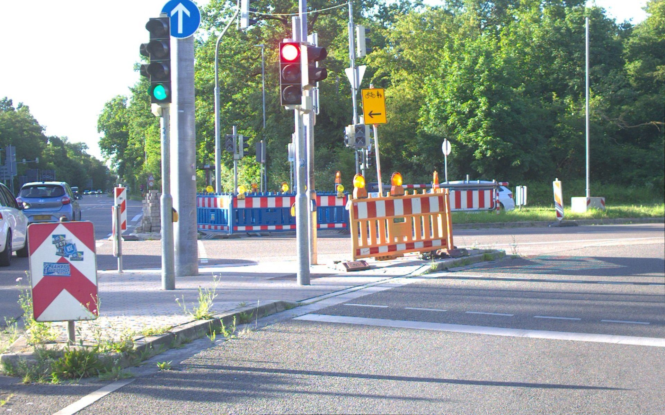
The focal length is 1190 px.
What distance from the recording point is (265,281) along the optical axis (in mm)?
16581

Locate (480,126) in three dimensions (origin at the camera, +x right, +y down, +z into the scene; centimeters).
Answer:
(785, -398, 6205)

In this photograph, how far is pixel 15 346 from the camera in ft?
31.5

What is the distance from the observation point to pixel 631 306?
13811 millimetres

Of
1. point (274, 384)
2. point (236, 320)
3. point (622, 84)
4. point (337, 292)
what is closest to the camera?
point (274, 384)

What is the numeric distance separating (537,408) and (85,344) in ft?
12.2

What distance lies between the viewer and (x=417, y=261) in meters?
19.0

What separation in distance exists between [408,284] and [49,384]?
806 cm

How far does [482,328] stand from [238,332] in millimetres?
2515

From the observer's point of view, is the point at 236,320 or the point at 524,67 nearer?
the point at 236,320

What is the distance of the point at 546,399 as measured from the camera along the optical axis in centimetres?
817

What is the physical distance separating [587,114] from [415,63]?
1058 cm

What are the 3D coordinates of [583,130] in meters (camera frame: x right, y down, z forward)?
(14.60, -4.17, 68.60)

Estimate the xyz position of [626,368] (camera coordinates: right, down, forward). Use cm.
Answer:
(238, 132, 953)

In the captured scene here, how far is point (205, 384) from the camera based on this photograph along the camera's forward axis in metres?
8.39

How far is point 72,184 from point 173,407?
26.2m

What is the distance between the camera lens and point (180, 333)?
10030 mm

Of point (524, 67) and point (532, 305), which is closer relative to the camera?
point (532, 305)

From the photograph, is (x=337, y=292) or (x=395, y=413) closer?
(x=395, y=413)

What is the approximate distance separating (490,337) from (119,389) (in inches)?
159

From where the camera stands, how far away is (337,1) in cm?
7893

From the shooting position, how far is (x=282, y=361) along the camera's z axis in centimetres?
942

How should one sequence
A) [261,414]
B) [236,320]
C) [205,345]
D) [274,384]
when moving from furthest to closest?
[236,320]
[205,345]
[274,384]
[261,414]
